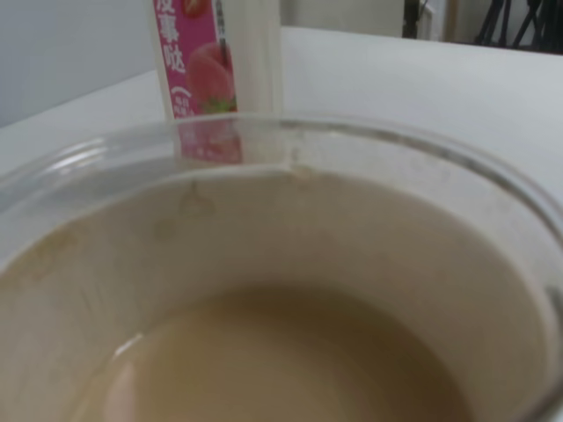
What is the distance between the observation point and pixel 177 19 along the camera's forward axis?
0.26m

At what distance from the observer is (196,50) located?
0.26 m

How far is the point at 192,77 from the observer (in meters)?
0.27

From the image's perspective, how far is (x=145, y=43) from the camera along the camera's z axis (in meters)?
0.43

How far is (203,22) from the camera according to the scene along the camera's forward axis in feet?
0.83

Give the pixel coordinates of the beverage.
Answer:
(281, 360)
